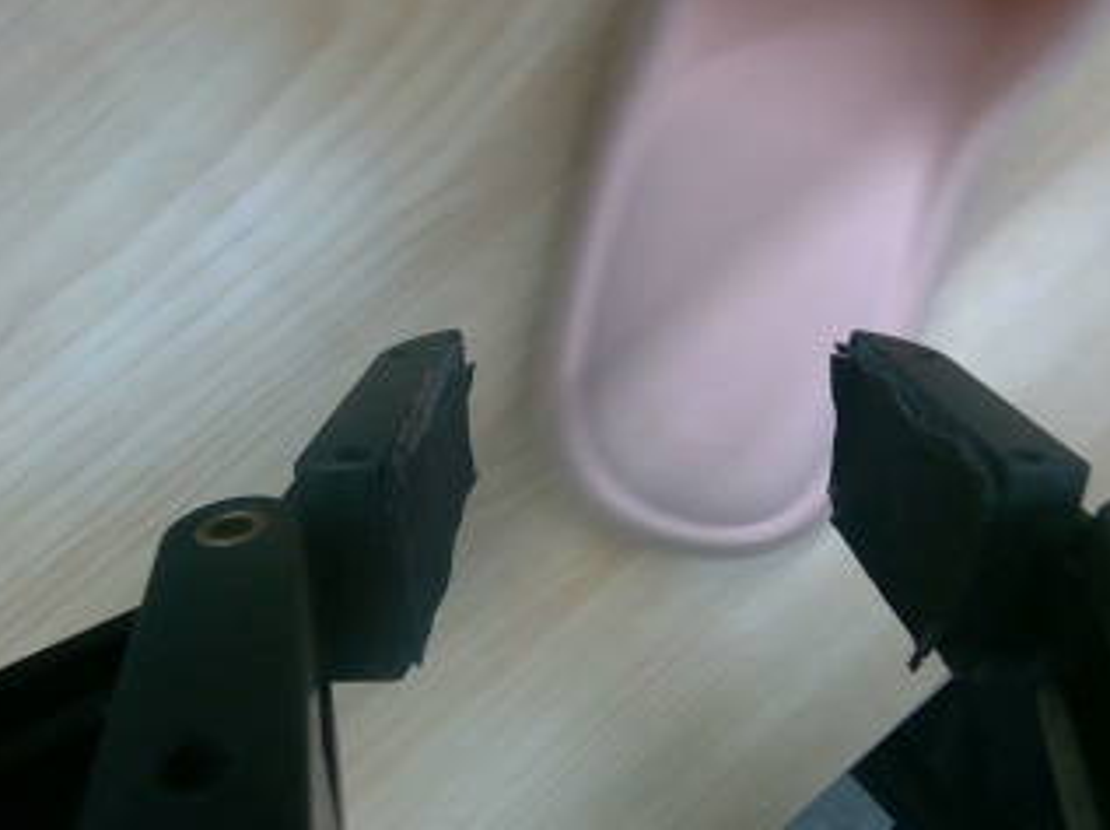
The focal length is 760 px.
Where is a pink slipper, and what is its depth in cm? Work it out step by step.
Pixel: (810, 106)
Edge pixels: (614, 122), (926, 290)
Apparent size = √((926 - 614)² + (290 - 122)²) = 354 px
Physical size ≈ 9.7 cm
Distance = focal length · physical size / apparent size = 760 · 9.7 / 354 = 20.8 cm
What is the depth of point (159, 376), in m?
0.206
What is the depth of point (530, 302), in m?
0.207
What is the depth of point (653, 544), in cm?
20.7
